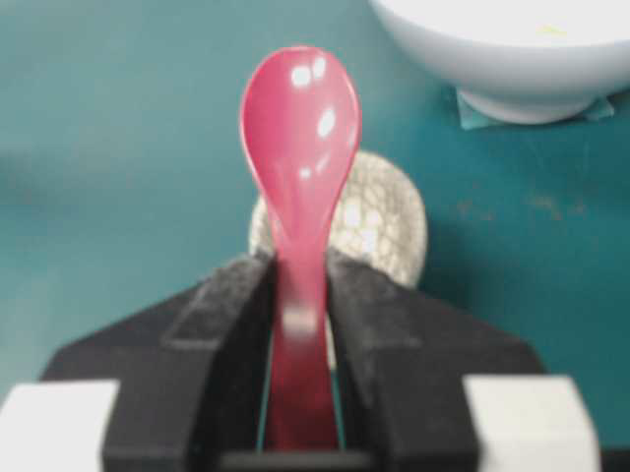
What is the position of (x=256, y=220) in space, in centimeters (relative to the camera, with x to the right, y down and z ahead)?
(-1.9, -0.9, 22.8)

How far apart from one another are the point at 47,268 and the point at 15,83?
5.91 inches

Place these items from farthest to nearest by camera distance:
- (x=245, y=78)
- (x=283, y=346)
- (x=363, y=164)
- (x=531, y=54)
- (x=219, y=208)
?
1. (x=245, y=78)
2. (x=219, y=208)
3. (x=363, y=164)
4. (x=531, y=54)
5. (x=283, y=346)

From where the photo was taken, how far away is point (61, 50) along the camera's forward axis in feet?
1.237

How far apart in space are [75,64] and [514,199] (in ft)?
0.841

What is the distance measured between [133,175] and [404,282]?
15.0 centimetres

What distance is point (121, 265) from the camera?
263 millimetres

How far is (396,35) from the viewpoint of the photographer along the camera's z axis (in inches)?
9.61

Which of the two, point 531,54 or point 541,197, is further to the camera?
point 541,197

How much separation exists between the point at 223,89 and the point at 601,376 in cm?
22.3

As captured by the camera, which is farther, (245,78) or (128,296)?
(245,78)

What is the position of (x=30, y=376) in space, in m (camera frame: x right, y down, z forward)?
(-0.103, 0.048, 0.234)

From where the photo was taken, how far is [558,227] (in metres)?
0.244

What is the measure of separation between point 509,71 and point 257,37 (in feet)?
0.582

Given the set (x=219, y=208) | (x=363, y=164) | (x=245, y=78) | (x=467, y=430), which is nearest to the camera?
(x=467, y=430)

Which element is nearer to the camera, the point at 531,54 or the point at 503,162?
the point at 531,54

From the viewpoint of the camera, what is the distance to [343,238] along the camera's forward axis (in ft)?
0.803

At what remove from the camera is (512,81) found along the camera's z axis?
224 millimetres

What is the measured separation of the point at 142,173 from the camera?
0.297m

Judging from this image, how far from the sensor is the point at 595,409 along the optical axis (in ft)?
0.648

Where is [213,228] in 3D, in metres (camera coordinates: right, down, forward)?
(-0.041, -0.007, 0.269)

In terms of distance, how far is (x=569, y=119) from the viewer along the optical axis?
0.281m

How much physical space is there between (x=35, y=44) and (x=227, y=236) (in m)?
0.214
